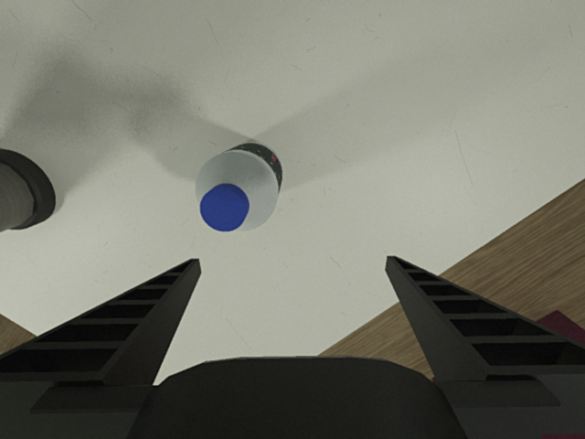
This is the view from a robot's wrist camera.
What's the distance from my viewpoint to the bottle @ (239, 187)?
1: 253 millimeters
2: 175 millimeters
3: 365 millimeters
4: 527 millimeters
2
What's the distance from my viewpoint to pixel (418, 138)?
1: 166 millimeters
2: 273 millimeters
2
What's the distance from my viewpoint to pixel (218, 3)?
1: 97 millimeters
2: 151 millimeters
3: 234 millimeters
3
What's the distance from my viewpoint to pixel (236, 33)?
1: 242 millimeters
2: 637 millimeters
3: 393 millimeters
4: 1034 millimeters
1
What's the distance from my viewpoint to pixel (26, 251)?
1: 332 millimeters
2: 227 millimeters
1
What's the distance from my viewpoint to pixel (214, 321)?
1: 229 millimeters
2: 367 millimeters
3: 143 millimeters
2
If you measured straight from pixel (466, 62) to the bottle @ (239, 187) with a ruler, what would you get?
1: 55 millimeters
2: 117 millimeters
3: 249 millimeters
3
